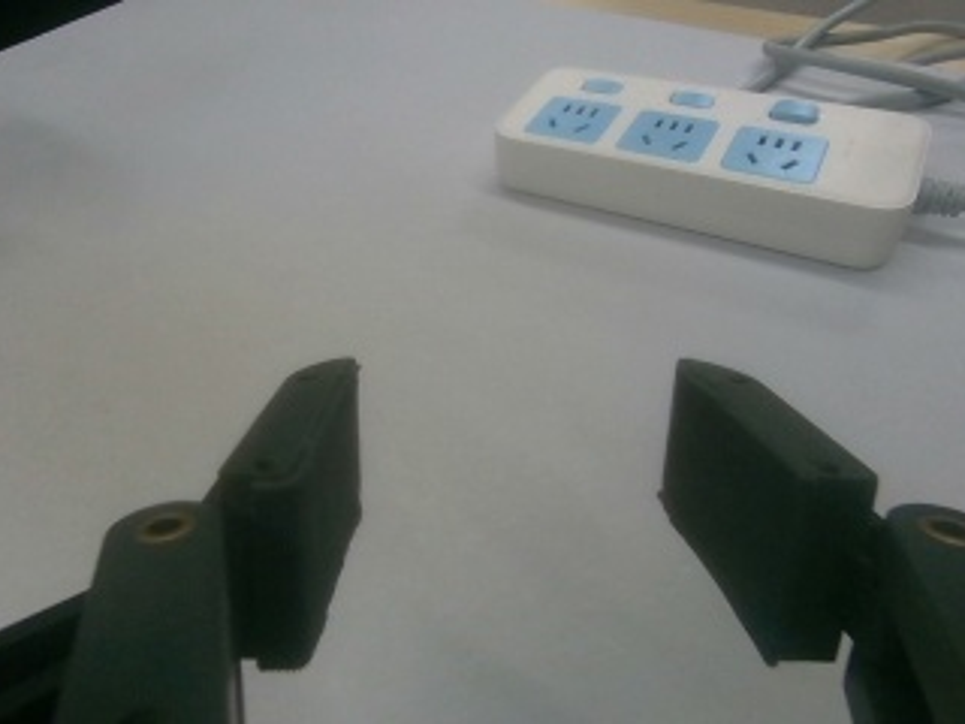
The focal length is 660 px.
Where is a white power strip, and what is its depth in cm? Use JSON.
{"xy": [785, 173], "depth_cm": 24.4}
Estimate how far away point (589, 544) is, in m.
0.184
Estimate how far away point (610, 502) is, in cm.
19.2
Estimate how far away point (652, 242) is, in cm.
27.0
